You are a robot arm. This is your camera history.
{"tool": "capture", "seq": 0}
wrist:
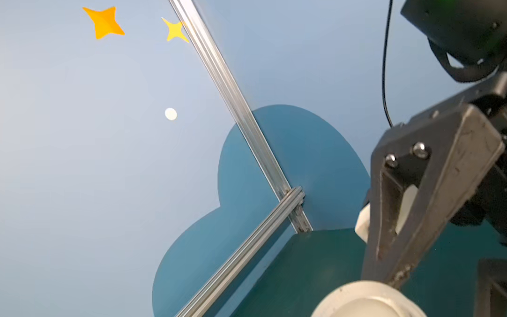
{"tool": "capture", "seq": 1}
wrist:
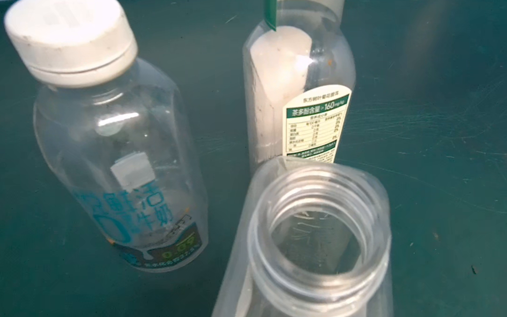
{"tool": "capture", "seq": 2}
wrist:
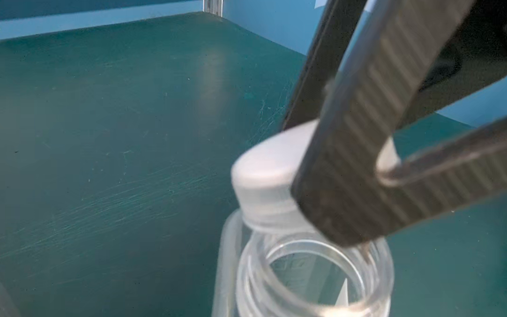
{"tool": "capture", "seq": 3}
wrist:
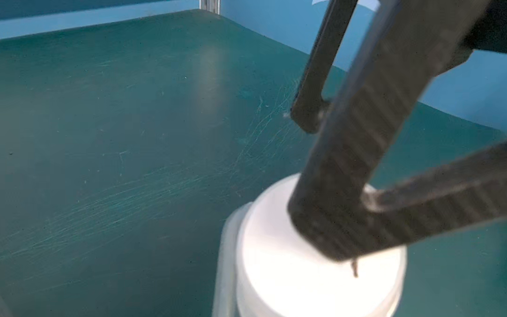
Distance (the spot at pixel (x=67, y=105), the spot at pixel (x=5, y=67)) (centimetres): 11.1
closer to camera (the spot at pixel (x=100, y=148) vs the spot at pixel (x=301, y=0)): spot at pixel (x=100, y=148)
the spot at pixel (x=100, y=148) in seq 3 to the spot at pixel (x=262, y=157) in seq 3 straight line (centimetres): 15.5
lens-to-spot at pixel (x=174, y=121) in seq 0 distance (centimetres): 67.1
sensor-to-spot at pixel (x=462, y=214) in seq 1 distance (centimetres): 24.9
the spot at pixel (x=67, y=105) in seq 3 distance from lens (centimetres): 38.9
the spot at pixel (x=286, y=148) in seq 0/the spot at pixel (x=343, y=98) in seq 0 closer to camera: spot at pixel (x=343, y=98) in seq 0
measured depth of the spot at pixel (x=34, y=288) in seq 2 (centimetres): 23.1
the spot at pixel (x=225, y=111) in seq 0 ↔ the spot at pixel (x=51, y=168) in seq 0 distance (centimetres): 32.8
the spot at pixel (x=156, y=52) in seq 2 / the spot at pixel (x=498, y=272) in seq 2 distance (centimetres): 52.4
